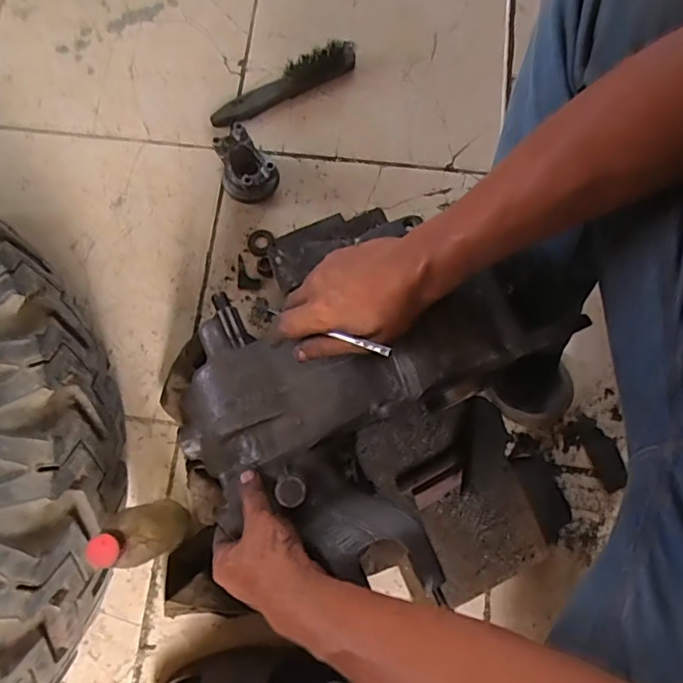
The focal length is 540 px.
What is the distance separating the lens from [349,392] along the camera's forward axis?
1.657 ft

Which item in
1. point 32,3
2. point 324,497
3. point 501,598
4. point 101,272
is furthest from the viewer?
point 32,3

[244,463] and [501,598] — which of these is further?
[501,598]

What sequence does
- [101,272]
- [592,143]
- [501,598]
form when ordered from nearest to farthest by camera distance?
[592,143] < [501,598] < [101,272]

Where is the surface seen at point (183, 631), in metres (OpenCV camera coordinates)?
(-0.187, 0.344, 0.643)

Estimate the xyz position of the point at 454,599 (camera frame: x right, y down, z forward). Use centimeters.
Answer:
(12.2, 27.9, 58.6)

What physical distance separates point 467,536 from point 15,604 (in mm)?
449

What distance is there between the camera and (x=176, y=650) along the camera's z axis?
25.13 inches

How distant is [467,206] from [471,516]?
369mm

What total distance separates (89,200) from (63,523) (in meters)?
0.473

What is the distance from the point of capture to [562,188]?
368 mm

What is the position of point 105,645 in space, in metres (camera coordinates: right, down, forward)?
(-0.277, 0.358, 0.639)

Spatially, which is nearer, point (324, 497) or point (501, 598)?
point (324, 497)

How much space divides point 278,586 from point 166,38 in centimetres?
83.2

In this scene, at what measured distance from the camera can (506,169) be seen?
0.384 m

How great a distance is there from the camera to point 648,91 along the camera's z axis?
31.9 cm

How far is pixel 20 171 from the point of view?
31.87 inches

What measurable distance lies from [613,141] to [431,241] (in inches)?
5.39

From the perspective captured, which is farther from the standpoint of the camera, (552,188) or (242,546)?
(242,546)

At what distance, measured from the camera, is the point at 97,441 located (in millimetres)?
568

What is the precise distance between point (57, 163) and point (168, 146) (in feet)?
0.557

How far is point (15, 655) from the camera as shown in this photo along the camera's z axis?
0.481 meters

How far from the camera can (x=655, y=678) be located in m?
0.311
